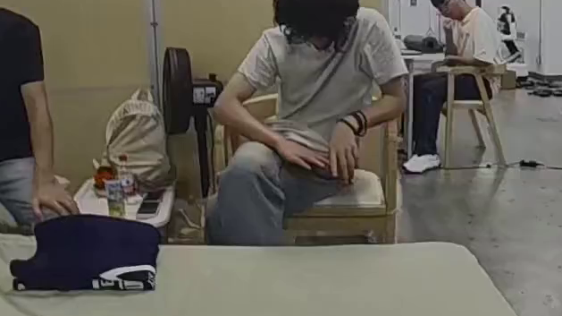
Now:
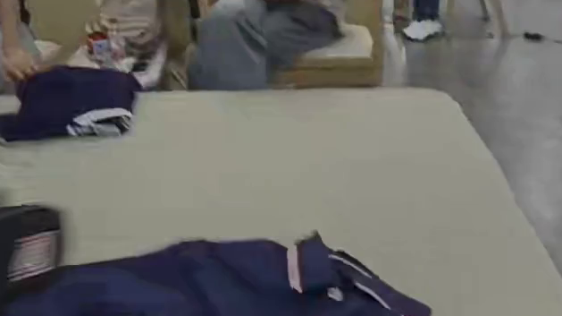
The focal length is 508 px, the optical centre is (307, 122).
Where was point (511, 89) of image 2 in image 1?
[511, 220]
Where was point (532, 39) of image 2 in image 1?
[528, 167]
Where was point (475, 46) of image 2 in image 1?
[472, 177]
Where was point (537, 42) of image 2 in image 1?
[533, 169]
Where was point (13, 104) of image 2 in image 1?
[31, 246]
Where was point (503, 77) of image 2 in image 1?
[502, 208]
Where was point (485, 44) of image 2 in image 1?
[482, 173]
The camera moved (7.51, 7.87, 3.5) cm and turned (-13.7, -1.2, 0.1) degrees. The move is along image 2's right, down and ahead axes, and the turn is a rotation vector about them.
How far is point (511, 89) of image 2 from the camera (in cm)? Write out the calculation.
In image 1: (511, 220)
Lens distortion: too large to triangulate
Depth ≈ 241.7 cm
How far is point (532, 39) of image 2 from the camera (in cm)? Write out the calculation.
In image 1: (528, 167)
Lens distortion: too large to triangulate
Depth ≈ 321.8 cm
